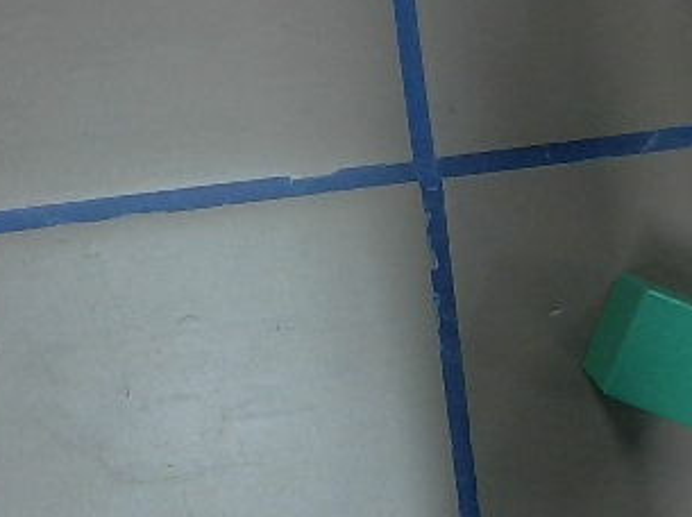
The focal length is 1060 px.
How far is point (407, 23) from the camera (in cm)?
46.5
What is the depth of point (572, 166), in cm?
47.9
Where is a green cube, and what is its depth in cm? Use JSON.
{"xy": [663, 357], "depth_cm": 43.6}
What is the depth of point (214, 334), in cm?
48.4
